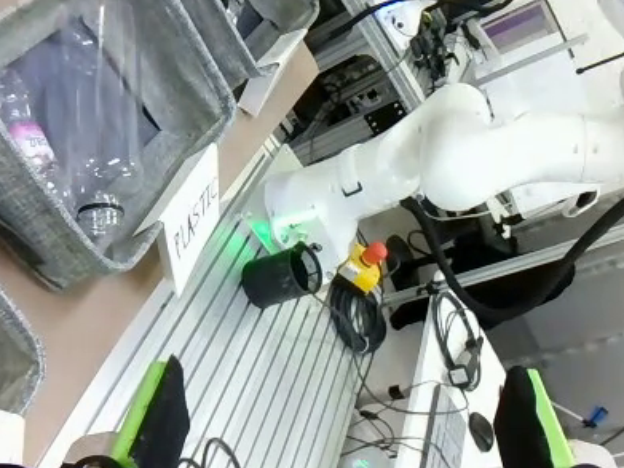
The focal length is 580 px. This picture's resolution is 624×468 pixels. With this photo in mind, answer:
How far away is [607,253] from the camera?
13.081 ft

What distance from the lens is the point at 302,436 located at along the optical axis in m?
0.911

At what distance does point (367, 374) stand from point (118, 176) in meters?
0.734

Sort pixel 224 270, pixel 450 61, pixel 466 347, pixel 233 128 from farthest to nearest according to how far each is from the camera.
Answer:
pixel 450 61 > pixel 466 347 > pixel 224 270 > pixel 233 128

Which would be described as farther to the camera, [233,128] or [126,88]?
[233,128]

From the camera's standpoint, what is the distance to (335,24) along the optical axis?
1908 millimetres

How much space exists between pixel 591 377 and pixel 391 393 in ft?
9.826

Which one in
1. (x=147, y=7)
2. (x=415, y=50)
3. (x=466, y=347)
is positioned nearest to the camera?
(x=147, y=7)

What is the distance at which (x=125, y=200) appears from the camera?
0.553 m

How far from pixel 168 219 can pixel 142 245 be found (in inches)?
1.61

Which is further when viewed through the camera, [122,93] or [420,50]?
[420,50]

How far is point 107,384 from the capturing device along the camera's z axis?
0.631m

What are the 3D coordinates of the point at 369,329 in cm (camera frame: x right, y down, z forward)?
(11.7, 19.5, 116.3)

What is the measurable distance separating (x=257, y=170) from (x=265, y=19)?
0.267m

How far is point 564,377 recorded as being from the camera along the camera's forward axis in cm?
359.4

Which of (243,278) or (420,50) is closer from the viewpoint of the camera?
(243,278)

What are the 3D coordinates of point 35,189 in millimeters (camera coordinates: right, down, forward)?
(-198, -32, 383)

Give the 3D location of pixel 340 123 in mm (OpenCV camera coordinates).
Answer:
(123, -470, 2445)

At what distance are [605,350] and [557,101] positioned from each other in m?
2.098

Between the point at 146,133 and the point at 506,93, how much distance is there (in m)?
1.930

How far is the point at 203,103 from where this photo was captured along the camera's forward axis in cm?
62.5

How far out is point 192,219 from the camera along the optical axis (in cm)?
54.9

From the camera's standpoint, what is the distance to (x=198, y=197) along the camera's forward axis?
22.03 inches
